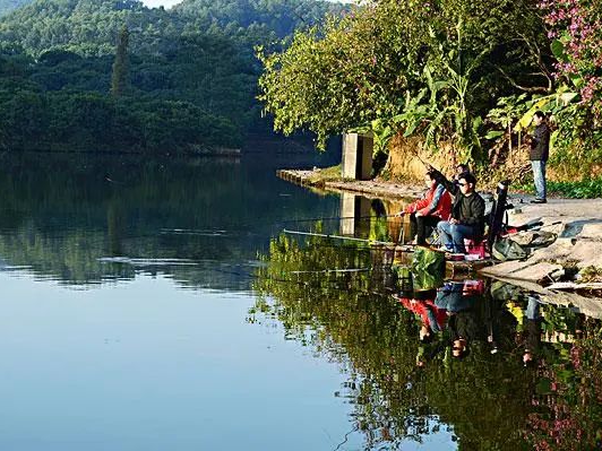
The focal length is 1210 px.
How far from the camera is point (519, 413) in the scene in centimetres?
877

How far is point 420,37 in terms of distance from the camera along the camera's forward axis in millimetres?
35194

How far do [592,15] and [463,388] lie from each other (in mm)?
14190

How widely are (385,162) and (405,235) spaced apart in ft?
63.0

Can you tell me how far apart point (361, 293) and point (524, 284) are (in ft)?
7.97

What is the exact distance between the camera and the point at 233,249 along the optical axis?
20139mm

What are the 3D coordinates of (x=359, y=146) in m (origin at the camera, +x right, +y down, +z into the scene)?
(1.91, -2.60, 39.57)

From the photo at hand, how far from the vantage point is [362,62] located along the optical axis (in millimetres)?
37879

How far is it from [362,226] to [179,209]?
7325 millimetres

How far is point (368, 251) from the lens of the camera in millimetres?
19221

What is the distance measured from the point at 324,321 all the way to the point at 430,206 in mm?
5534

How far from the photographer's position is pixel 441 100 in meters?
35.0

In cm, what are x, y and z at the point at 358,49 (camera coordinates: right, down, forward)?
(180, -556, 3794)

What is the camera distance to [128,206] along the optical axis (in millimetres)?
30289

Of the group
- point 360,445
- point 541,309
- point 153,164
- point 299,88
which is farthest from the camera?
point 153,164

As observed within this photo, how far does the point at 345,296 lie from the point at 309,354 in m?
3.43

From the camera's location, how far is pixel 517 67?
112 feet

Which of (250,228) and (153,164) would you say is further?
(153,164)

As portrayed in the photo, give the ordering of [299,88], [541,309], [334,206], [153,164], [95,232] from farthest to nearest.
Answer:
[153,164]
[299,88]
[334,206]
[95,232]
[541,309]

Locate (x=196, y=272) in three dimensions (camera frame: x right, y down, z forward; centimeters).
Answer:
(-145, 66, 1675)

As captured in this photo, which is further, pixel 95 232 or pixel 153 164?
pixel 153 164

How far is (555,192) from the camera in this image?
27542 mm

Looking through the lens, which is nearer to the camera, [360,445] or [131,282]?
[360,445]
